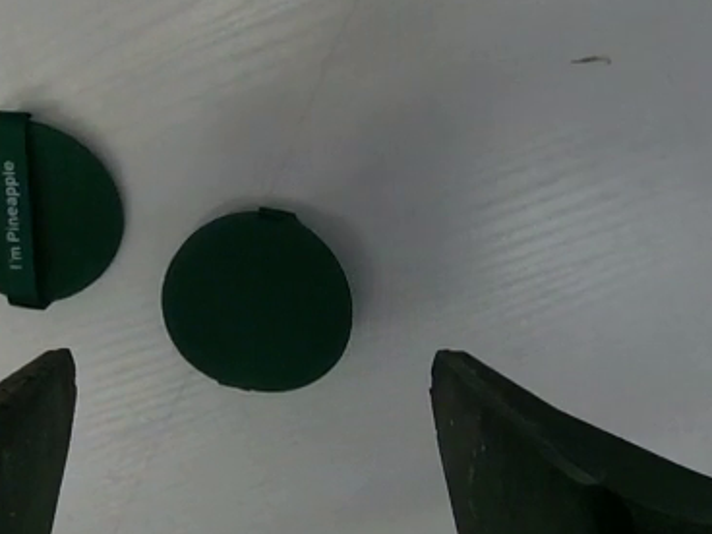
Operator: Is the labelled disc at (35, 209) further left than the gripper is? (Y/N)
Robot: Y
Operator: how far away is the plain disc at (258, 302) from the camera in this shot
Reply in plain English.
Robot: Approximately 20.5 cm.
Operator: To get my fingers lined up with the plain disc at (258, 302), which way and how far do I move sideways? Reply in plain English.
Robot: I'd say 0.2 cm right.
